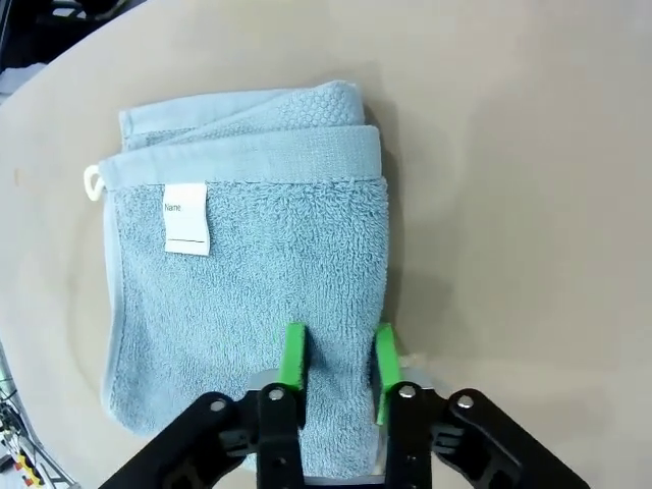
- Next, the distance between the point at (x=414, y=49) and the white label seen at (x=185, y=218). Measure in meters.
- 0.121 m
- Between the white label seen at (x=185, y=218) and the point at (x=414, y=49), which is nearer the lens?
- the point at (x=414, y=49)
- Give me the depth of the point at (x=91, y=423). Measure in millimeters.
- 320 mm
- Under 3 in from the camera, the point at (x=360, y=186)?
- no
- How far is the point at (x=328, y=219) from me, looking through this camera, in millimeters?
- 132 mm
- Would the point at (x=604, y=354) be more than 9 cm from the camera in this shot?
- yes
